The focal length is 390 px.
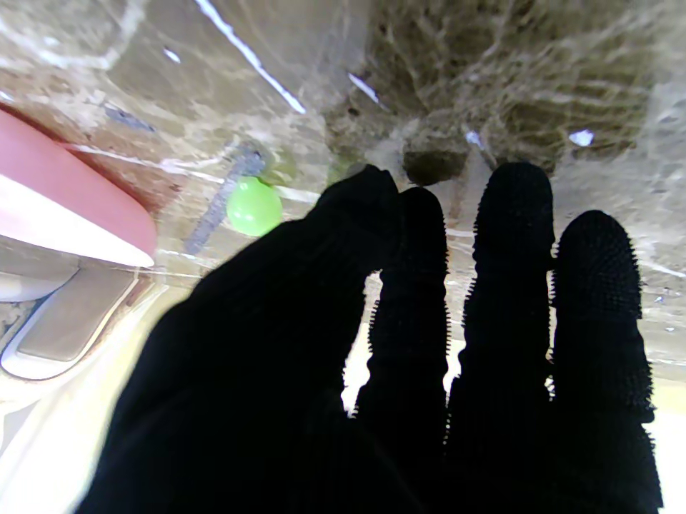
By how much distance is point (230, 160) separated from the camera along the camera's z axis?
13.7 cm

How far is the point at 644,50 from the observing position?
63 millimetres

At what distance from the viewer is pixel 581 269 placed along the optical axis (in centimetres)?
9.5

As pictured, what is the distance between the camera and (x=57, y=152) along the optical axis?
151mm

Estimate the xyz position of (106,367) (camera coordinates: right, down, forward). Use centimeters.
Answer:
(-26.4, 12.4, 46.1)

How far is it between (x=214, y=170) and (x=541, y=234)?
113 mm

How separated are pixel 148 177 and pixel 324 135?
94 mm

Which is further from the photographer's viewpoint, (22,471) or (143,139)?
(22,471)

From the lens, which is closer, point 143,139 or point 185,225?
point 143,139

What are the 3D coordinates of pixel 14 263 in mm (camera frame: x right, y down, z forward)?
(-401, 8, 514)

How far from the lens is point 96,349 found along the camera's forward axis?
46.3cm

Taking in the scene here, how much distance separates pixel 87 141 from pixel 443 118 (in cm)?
13.2

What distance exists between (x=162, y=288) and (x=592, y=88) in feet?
1.70

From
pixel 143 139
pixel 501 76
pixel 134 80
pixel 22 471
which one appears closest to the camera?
pixel 501 76

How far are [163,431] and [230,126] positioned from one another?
0.09 m

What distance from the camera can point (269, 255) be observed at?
0.08m

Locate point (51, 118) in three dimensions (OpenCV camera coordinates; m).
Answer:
(-0.099, -0.047, 0.143)

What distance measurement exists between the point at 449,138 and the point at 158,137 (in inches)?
3.73

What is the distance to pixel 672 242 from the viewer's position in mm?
113

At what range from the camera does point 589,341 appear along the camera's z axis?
0.297 ft

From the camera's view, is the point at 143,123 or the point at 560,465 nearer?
the point at 560,465

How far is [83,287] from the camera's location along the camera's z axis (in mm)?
499

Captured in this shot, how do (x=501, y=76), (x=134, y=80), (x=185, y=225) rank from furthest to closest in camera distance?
1. (x=185, y=225)
2. (x=134, y=80)
3. (x=501, y=76)
